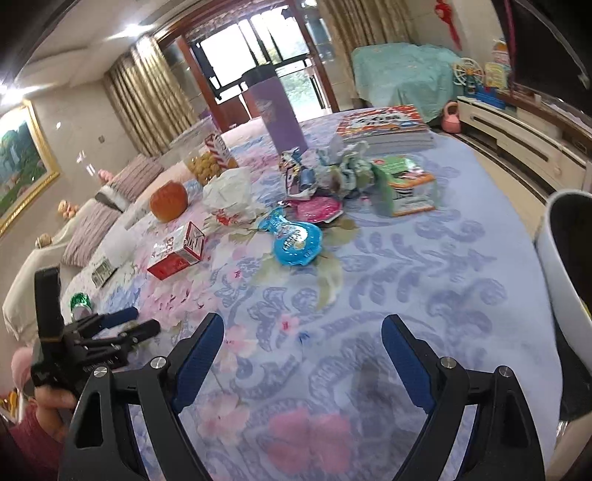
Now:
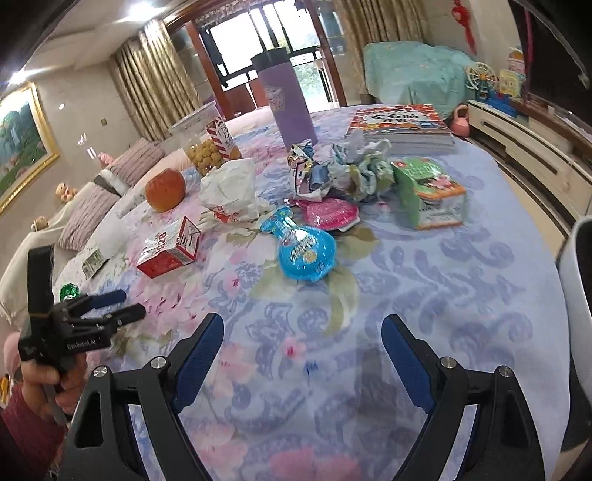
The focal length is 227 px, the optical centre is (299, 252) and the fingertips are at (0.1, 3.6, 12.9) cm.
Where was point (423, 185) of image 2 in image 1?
[398, 177]
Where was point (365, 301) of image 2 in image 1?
[348, 278]
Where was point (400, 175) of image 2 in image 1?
[378, 172]
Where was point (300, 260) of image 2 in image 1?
[291, 248]
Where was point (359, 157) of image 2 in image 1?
[339, 159]
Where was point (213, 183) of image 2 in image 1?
[214, 190]
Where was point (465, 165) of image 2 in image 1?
[442, 157]
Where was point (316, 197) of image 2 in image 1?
[304, 196]
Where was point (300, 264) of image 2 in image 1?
[292, 252]
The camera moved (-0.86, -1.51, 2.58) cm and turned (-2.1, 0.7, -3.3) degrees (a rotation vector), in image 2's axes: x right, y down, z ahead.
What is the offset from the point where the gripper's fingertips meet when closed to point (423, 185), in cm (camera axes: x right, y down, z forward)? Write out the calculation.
In image 1: (398, 177)
Lens distortion: too large to triangulate
Estimated depth ≈ 15.5 cm
Right of the camera ≈ 9.8 cm
Down from the camera ≈ -5.3 cm
From the fingertips = (right, down, depth) - fingertips = (9.8, -5.3, 15.5) - (0.1, 3.6, 12.9) = (9.7, -8.9, 2.6) cm
Would closing now pinch that exact spot? no
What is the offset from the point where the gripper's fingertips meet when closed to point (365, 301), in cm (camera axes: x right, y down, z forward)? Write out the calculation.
In image 1: (348, 278)
Lens distortion: small
With the camera's turn undone = (348, 278) rotated by (2.1, -0.7, 3.3) degrees = (344, 272)
Disparity in y = 272 - 301 = -29 px
Pixels from centre = 272 - 252 = 20 px
Depth = (focal length × move down - pixels from centre × move ahead) / disparity = (227 × (-1.51) - 20 × 2.58) / (-29) = (-342.77 - 51.6) / (-29) = -394.37 / (-29) = 13.6 cm
Right of the camera ≈ 4.1 cm
Down from the camera ≈ 3.0 cm
From the fingertips = (right, down, depth) - fingertips = (4.1, 3.0, 13.6) - (0.1, 3.6, 12.9) = (4.0, -0.6, 0.7) cm
Would closing now pinch that exact spot? maybe
